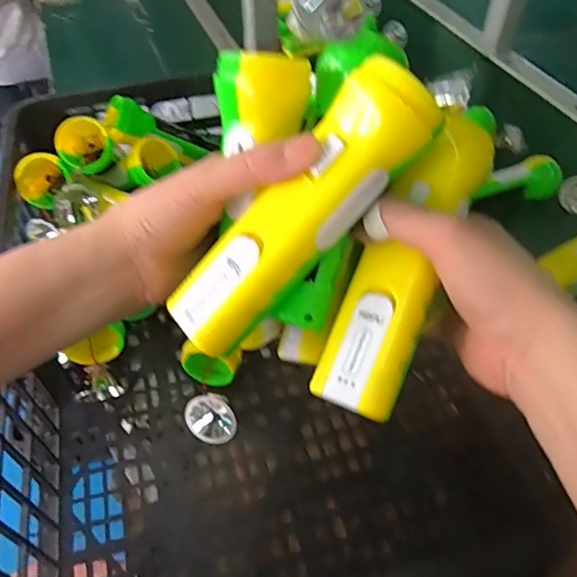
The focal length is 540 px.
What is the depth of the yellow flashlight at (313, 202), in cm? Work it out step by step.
Endpoints: (416, 76), (184, 333)
Physical size ≈ 16.8 cm
Size in pixels = √((416 - 184)² + (333 - 76)²) = 346 px
Depth = focal length × physical size / size in pixels = 540 × 16.8 / 346 = 26.2 cm
